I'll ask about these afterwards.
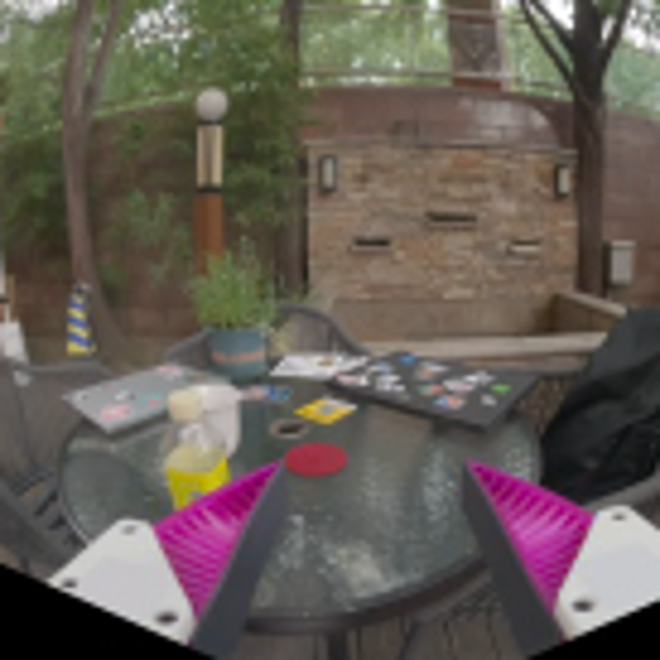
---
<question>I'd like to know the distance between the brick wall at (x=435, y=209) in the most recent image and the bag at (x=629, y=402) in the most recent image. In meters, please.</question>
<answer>2.93 metres</answer>
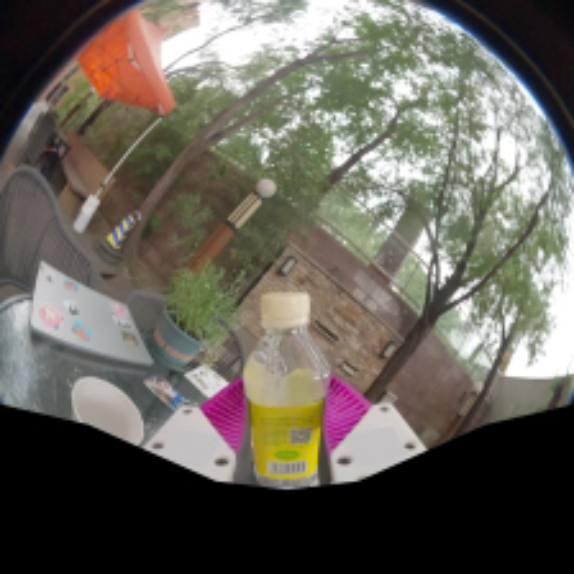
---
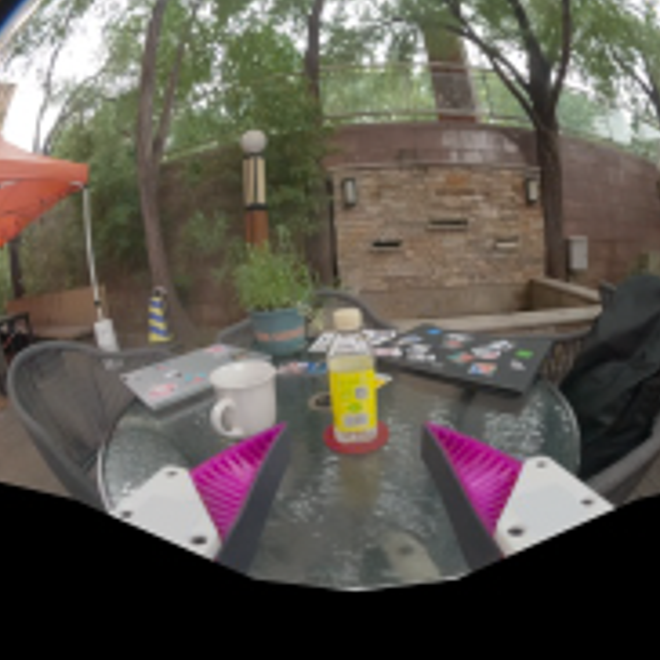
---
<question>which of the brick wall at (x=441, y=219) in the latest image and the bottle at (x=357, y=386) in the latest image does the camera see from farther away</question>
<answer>The brick wall is further.</answer>
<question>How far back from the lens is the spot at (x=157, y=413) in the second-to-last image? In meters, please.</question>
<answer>About 0.31 metres from the camera.</answer>
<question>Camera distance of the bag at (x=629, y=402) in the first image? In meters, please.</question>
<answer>Approximately 0.55 metres.</answer>
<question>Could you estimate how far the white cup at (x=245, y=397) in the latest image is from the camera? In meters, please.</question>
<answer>Close to 0.39 metres.</answer>
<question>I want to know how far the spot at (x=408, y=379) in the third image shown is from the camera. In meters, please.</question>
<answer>Maybe 0.58 metres.</answer>
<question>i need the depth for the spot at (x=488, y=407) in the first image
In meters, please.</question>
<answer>Around 0.66 metres.</answer>
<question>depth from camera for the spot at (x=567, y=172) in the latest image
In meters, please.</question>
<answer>The camera is 2.54 metres from the spot at (x=567, y=172) in the latest image.</answer>
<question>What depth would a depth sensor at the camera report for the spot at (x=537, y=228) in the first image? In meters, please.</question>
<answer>The spot at (x=537, y=228) in the first image sits about 3.24 metres away.</answer>
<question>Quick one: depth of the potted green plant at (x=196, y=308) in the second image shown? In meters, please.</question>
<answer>It's about 0.49 metres away.</answer>
